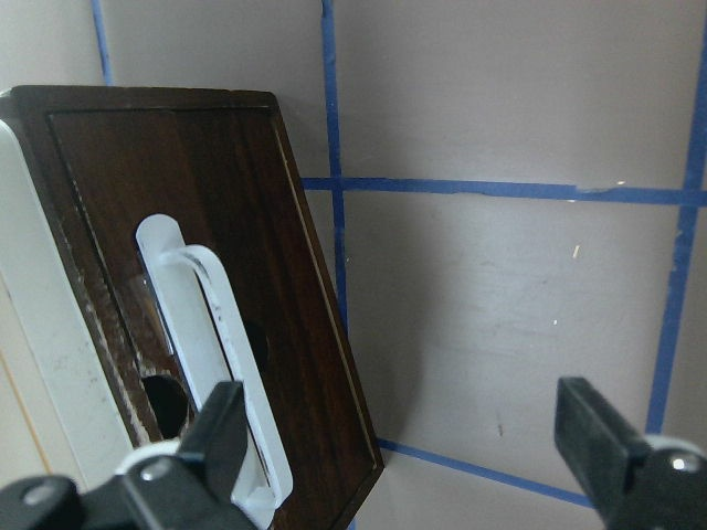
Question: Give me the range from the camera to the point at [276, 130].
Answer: 401 mm.

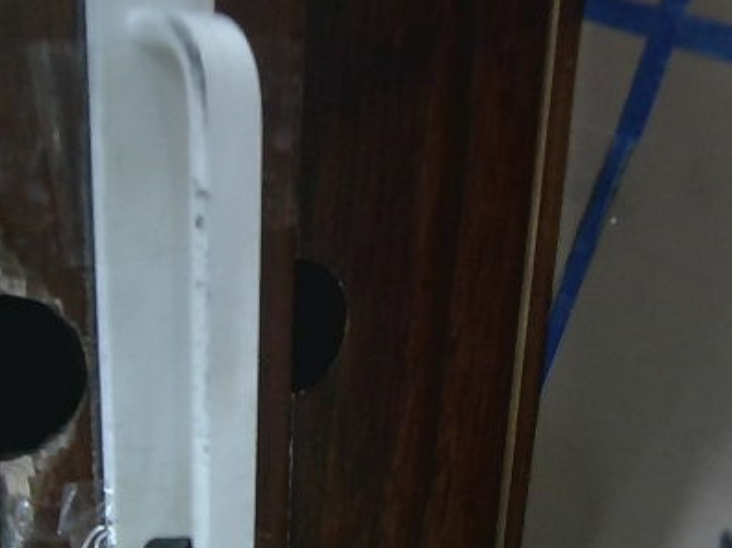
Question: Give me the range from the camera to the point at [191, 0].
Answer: 195 mm.

